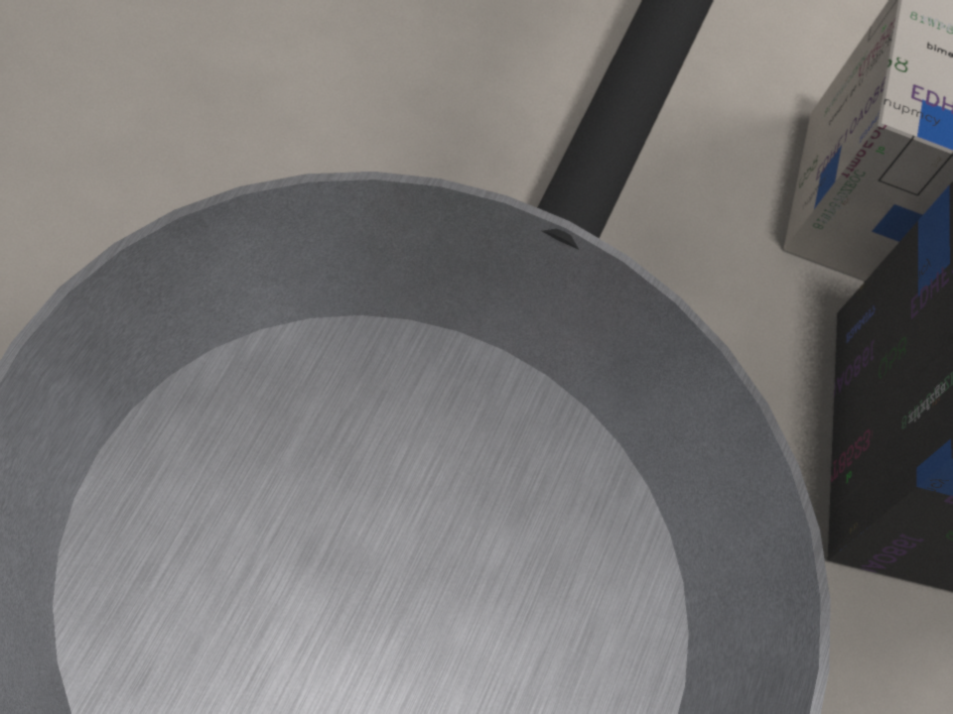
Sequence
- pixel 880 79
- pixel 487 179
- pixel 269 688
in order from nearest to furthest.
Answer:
pixel 269 688
pixel 880 79
pixel 487 179

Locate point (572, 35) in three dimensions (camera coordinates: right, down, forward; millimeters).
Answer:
(36, -121, 562)

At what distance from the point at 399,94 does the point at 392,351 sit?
106 millimetres

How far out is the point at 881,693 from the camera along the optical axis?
46.2cm

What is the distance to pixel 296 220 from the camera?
1.488 ft

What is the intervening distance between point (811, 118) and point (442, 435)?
20.5 centimetres

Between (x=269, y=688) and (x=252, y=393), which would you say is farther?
(x=252, y=393)

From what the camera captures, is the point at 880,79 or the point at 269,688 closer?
the point at 269,688

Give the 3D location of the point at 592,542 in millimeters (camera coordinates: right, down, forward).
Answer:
(35, 57, 459)

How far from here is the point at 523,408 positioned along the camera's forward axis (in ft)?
1.563

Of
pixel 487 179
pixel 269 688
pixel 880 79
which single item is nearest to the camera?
pixel 269 688

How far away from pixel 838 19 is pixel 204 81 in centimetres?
25.5

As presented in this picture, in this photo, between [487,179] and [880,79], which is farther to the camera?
[487,179]

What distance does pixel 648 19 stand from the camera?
1.622 feet

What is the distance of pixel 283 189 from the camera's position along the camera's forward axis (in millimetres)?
446

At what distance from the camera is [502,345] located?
0.484 meters

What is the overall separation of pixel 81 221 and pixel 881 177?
0.848ft

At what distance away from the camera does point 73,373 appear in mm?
421

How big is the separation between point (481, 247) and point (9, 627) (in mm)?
180

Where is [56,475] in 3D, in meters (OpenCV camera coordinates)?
(-0.118, 0.033, 0.420)

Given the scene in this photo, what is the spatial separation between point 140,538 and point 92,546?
13mm

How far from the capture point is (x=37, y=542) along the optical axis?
410 mm

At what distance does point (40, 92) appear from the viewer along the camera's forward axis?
49.5cm
